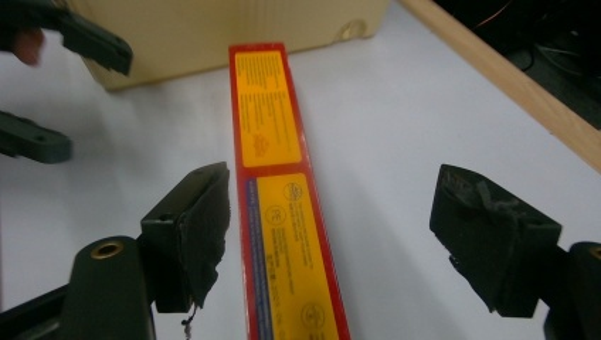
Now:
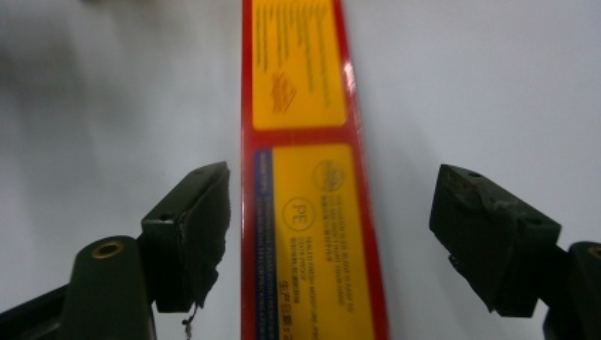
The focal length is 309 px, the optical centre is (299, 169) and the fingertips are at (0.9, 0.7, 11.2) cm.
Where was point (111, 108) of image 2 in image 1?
[133, 163]
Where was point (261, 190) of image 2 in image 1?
[251, 202]
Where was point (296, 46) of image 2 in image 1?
[268, 117]
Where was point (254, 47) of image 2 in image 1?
[240, 118]
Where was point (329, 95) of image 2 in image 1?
[290, 145]
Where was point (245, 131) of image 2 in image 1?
[238, 167]
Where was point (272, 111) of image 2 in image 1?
[255, 156]
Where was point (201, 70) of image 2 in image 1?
[199, 136]
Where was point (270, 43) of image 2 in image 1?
[250, 115]
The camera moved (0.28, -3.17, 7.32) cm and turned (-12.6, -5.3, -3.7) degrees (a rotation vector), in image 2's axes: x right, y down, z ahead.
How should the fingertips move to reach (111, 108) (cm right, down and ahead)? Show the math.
In image 1: (133, 163)
Lens distortion: small
With the camera's turn undone = (133, 163) rotated by (12.6, 5.3, 3.7) degrees = (167, 86)
Parallax in x = 167 - 111 = 56 px
Pixels from centre = 167 - 299 = -132 px
Depth = (focal length * move right - pixels from centre * move ahead) / parallax = (309 * 0.28 - (-132) * 7.32) / 56 = (86.52 - (-966.24)) / 56 = 1052.76 / 56 = 18.8 cm
Right of the camera ~ -11.6 cm
Down from the camera ~ -3.8 cm
From the fingertips = (right, down, depth) - fingertips = (-11.6, -3.8, 18.8) - (0.9, 0.7, 11.2) = (-12.5, -4.5, 7.6) cm
Between the fingers? no
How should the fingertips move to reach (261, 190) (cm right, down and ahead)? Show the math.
In image 1: (251, 202)
Lens distortion: small
With the camera's turn undone = (251, 202) rotated by (12.6, 5.3, 3.7) degrees = (280, 132)
Parallax in y = 132 - 190 = -58 px
Pixels from centre = 132 - 169 = -37 px
Depth = (focal length * move down - pixels from centre * move ahead) / parallax = (309 * (-3.17) - (-37) * 7.32) / (-58) = (-979.53 - (-270.84)) / (-58) = -708.69 / (-58) = 12.2 cm
Right of the camera = (x - centre x) * depth / focal length = (261 - 299) * 12.2 / 309 = -1.5 cm
Down from the camera = (y - centre y) * depth / focal length = (190 - 169) * 12.2 / 309 = 0.8 cm
From the fingertips = (right, down, depth) - fingertips = (-1.5, 0.8, 12.2) - (0.9, 0.7, 11.2) = (-2.4, 0.1, 1.0) cm
Between the fingers? maybe
